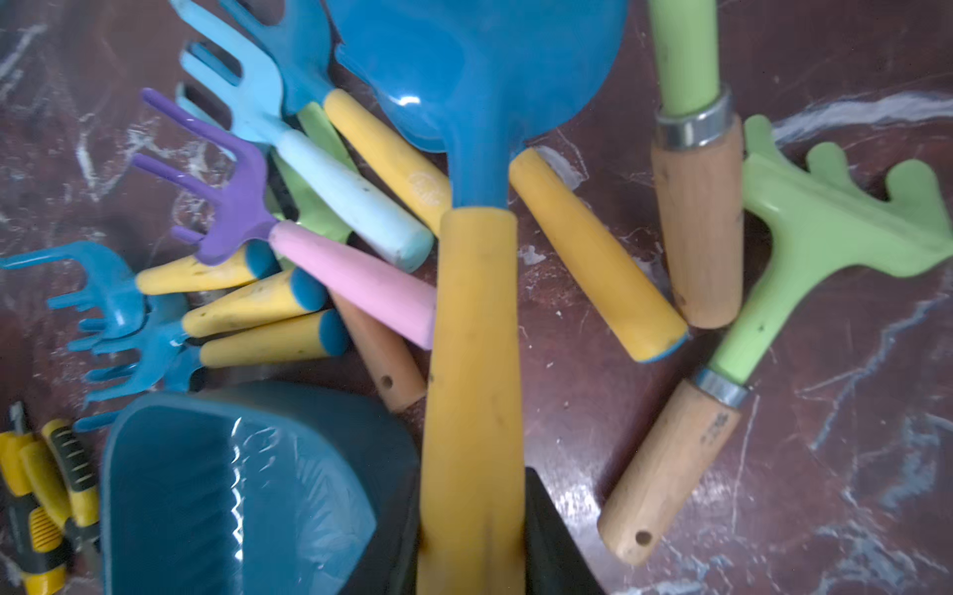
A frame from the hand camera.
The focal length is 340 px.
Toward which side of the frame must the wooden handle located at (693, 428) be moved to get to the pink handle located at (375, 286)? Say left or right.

Left

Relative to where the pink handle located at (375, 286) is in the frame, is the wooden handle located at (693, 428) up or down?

Down

